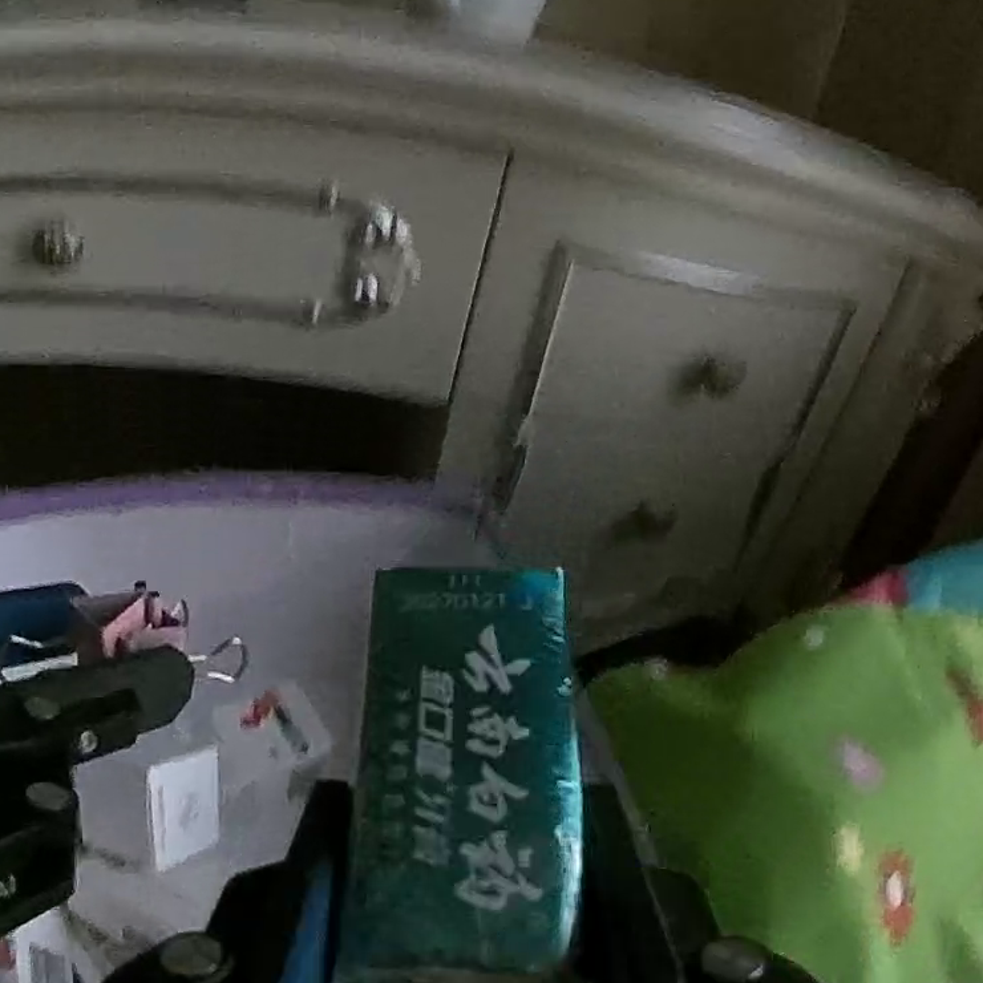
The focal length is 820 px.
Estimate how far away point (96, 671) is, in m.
0.148
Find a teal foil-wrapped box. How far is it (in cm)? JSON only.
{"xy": [465, 814], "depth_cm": 10.0}
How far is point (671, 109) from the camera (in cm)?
31.6
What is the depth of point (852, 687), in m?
0.283
